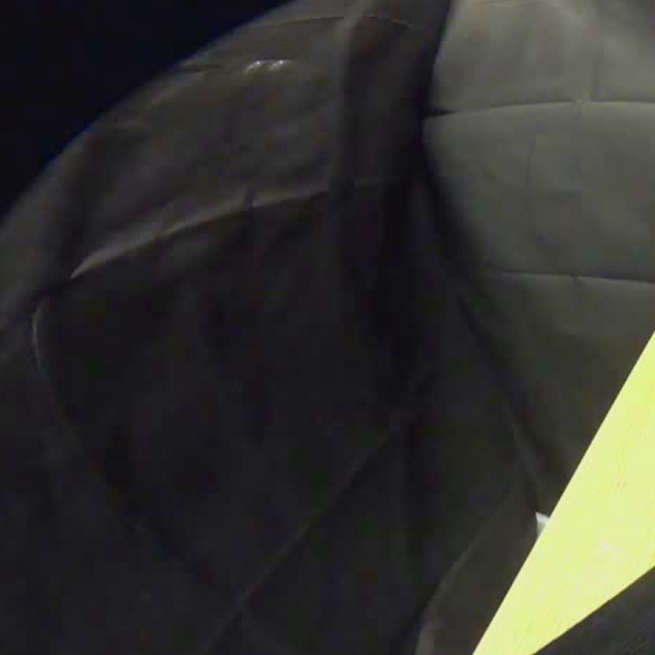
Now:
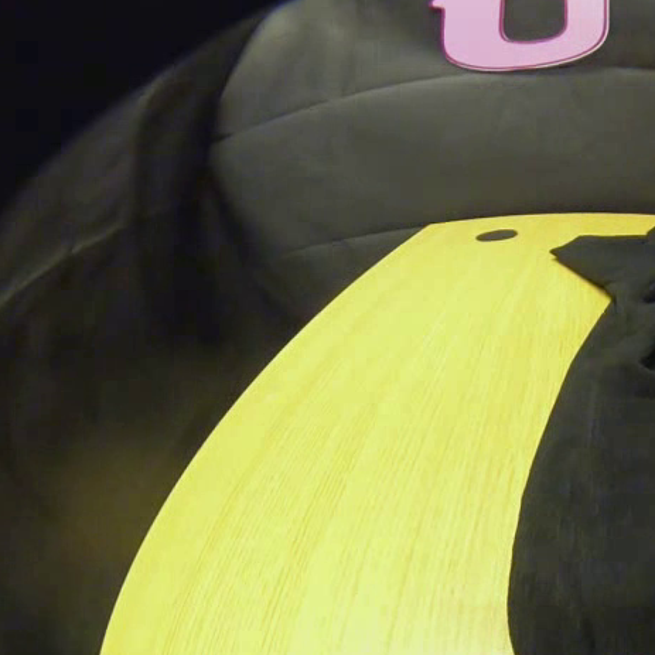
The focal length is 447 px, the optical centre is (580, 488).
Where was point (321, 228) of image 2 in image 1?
[554, 256]
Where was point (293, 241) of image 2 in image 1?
[512, 260]
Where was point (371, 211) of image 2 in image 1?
[619, 252]
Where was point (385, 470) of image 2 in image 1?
out of view
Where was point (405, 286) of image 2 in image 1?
out of view
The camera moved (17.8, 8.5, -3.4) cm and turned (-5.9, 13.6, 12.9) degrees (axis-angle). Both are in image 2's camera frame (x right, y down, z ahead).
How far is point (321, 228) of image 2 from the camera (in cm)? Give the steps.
Same point in image 1: (554, 256)
Lens distortion: too large to triangulate
Depth: about 54.7 cm
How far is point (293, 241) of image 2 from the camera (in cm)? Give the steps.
Same point in image 1: (512, 260)
Lens distortion: too large to triangulate
Depth: about 55.1 cm
